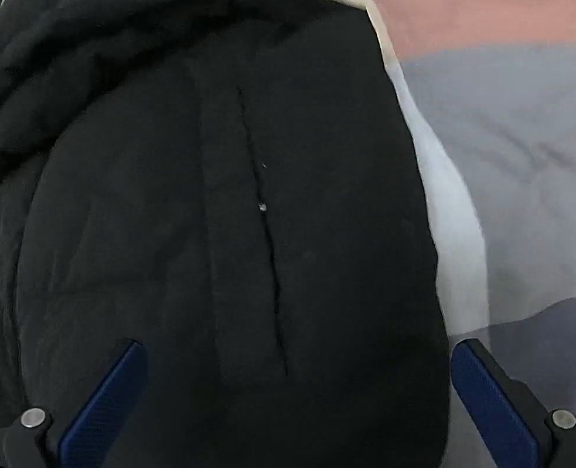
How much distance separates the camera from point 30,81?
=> ~0.221m
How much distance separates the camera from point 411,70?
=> ~0.193m
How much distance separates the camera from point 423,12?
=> ~0.203m
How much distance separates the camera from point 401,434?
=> ~0.104m
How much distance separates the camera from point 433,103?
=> ~0.181m
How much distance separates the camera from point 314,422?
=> ~0.111m
